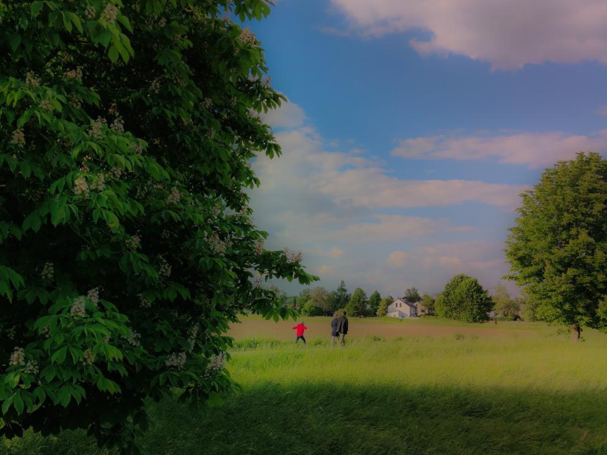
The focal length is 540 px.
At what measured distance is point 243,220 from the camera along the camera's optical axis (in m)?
8.38

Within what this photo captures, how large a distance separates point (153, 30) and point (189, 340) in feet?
13.6

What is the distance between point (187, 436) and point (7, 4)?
8288mm

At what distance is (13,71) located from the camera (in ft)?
19.2

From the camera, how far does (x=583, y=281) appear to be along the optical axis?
34427mm

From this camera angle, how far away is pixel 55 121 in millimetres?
5073

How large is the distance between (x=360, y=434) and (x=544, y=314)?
28.6 metres

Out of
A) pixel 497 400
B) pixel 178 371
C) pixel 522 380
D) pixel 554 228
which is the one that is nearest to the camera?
pixel 178 371

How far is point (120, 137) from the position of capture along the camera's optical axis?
547cm

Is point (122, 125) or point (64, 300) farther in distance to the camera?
point (122, 125)

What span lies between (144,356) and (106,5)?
13.2 feet

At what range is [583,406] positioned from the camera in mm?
14694

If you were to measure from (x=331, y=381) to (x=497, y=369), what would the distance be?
6.35m

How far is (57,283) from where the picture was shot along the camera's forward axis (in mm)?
5708

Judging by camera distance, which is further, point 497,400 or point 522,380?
point 522,380

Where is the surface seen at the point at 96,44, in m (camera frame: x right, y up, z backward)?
(-2.12, 1.87, -5.28)

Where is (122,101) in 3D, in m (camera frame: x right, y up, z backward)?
(-2.52, 1.76, -7.26)

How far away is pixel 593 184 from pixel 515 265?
6.84 metres

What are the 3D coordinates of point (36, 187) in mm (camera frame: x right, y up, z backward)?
(-3050, 451, -5849)

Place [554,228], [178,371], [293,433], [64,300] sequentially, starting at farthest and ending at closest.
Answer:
[554,228]
[293,433]
[178,371]
[64,300]

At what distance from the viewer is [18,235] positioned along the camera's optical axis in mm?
5257

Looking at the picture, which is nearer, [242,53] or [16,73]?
[16,73]

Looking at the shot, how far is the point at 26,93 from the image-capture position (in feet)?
16.8
